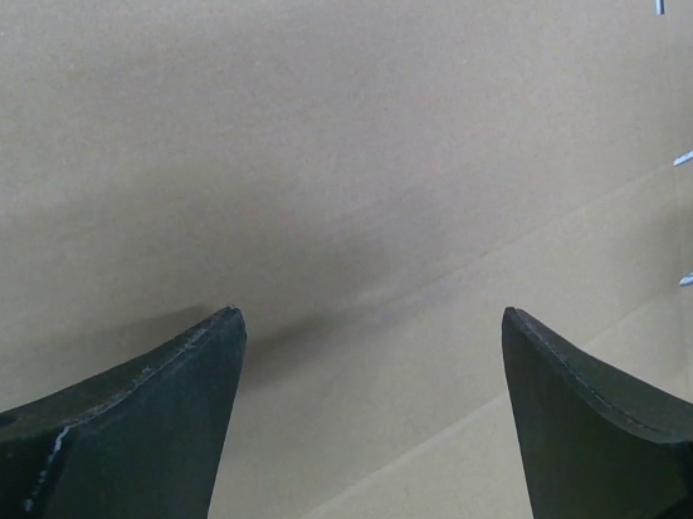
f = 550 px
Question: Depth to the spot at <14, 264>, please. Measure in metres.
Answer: 0.141 m

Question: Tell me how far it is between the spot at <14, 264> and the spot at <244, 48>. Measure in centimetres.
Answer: 8.0 cm

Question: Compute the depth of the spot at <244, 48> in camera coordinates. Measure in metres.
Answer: 0.149 m

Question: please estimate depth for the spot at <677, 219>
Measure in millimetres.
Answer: 232 mm

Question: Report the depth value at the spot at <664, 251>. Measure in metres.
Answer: 0.233 m

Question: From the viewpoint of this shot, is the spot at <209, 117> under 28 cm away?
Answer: yes

